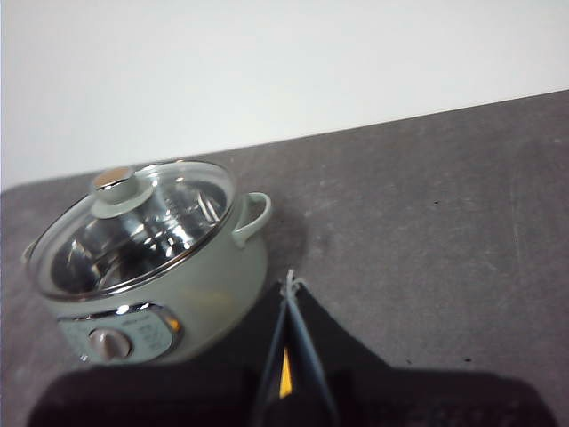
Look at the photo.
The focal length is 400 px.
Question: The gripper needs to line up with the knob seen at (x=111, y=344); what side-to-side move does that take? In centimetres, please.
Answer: For the knob seen at (x=111, y=344): 16.6 centimetres to the left.

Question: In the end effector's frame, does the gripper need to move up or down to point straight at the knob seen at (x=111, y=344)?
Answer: In the gripper's own frame, the vertical direction toward the knob seen at (x=111, y=344) is down.

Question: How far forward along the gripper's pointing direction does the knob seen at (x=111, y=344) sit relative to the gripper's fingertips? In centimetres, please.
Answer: Something like 19.7 centimetres.

